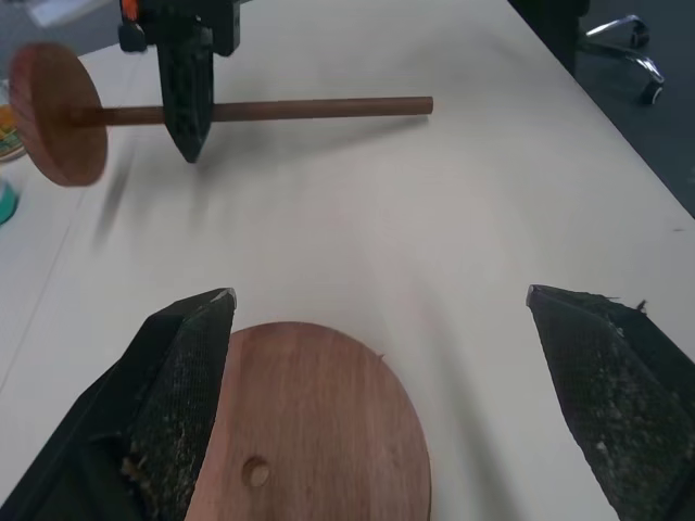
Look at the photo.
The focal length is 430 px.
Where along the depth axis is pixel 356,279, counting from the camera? around 9.1 in
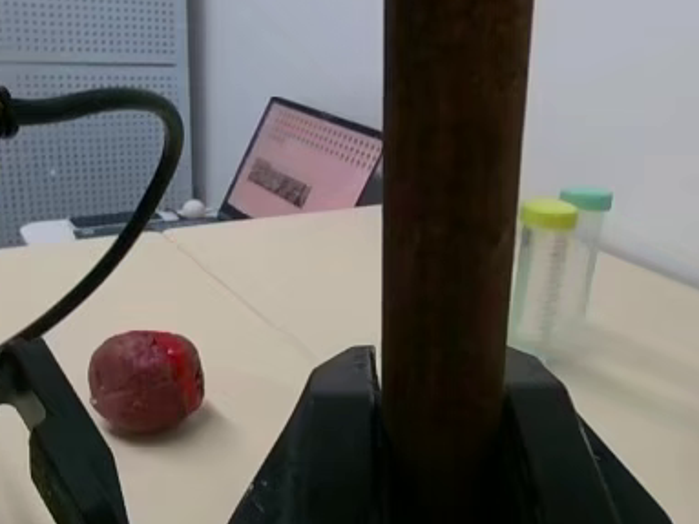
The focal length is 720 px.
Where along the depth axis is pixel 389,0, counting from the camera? around 2.6 in
